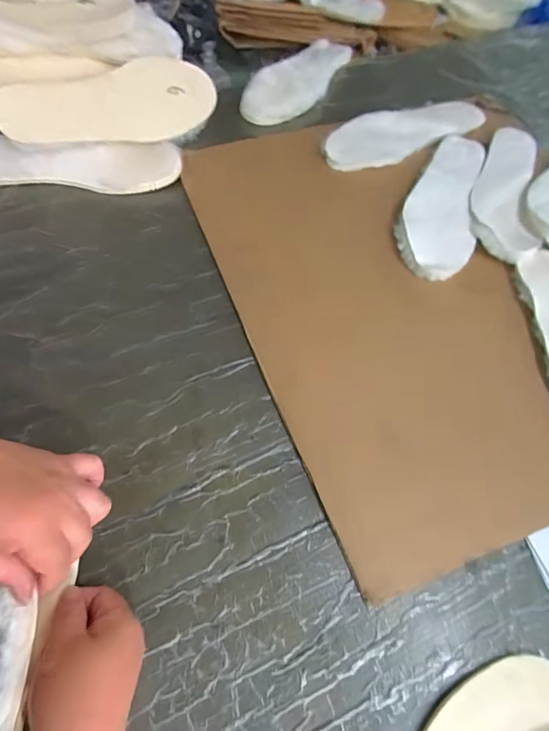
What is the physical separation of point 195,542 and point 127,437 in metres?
0.117

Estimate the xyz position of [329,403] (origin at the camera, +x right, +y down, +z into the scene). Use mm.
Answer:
(61, 42, 469)

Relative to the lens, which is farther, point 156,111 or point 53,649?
point 156,111

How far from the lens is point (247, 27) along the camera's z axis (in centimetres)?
67.8

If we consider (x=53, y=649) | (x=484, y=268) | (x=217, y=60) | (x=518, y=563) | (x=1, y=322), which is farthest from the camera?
(x=217, y=60)

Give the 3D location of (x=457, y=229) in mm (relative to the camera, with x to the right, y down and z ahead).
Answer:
(230, -171, 529)

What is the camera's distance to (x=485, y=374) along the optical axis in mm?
469

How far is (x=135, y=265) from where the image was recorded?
0.507 metres

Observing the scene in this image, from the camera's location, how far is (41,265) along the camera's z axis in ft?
1.606

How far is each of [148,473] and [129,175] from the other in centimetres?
37.8

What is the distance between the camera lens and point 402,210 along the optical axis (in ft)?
1.783

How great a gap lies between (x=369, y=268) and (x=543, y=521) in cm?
33.0

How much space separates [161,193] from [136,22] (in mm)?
229

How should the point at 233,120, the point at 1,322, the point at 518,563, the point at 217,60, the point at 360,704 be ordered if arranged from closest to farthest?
the point at 360,704
the point at 518,563
the point at 1,322
the point at 233,120
the point at 217,60

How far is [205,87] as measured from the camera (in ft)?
1.821

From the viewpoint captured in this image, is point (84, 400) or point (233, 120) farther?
point (233, 120)

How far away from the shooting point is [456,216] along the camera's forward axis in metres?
0.542

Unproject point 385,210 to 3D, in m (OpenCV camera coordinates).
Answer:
(0.144, -0.202, 0.549)

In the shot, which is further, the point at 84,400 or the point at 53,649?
the point at 84,400

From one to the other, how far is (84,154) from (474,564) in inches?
24.76

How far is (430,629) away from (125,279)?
0.466m

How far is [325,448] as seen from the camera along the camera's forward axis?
43.0cm

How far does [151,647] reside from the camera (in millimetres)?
328
